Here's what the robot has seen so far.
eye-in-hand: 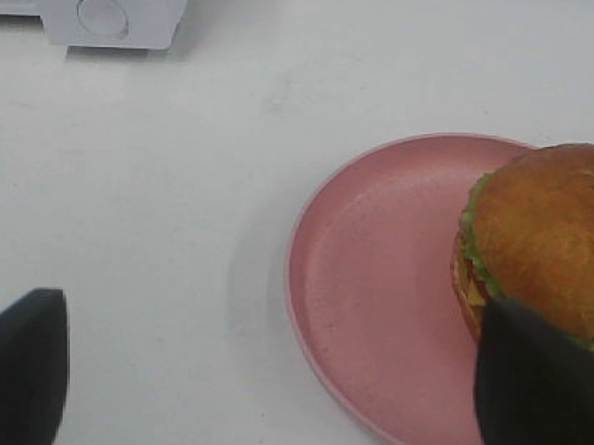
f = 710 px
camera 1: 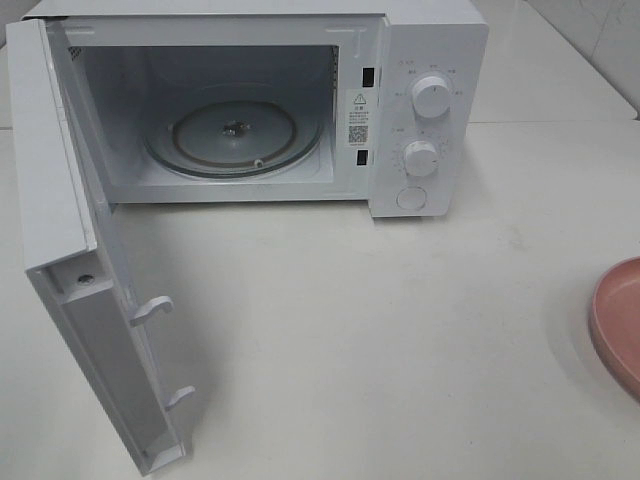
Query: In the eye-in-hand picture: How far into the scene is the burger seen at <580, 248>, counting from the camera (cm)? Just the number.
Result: 30
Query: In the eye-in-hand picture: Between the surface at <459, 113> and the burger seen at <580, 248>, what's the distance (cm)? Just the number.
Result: 21
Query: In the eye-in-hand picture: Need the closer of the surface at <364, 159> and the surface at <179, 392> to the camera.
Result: surface at <179, 392>
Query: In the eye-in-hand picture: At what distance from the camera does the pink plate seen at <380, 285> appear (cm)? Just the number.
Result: 39
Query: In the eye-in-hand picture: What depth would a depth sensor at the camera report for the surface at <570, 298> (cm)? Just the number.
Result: 30
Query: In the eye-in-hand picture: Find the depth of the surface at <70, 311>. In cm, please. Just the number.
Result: 39
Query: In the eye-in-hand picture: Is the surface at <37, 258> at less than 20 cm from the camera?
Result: No
